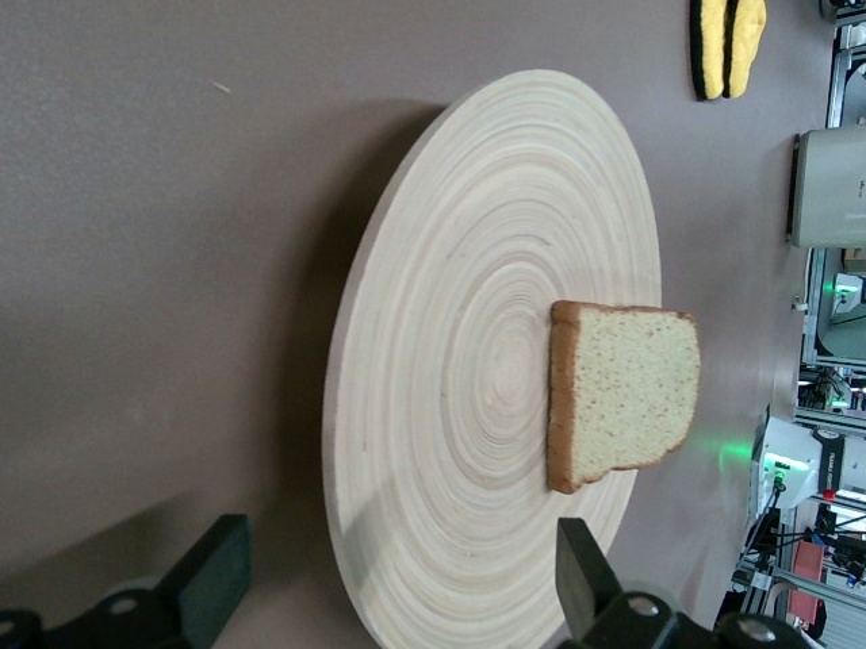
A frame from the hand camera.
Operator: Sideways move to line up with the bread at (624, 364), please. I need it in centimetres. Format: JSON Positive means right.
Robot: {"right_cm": 13.0}
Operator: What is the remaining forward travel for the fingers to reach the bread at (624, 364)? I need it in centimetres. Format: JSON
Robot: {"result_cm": 17.4}
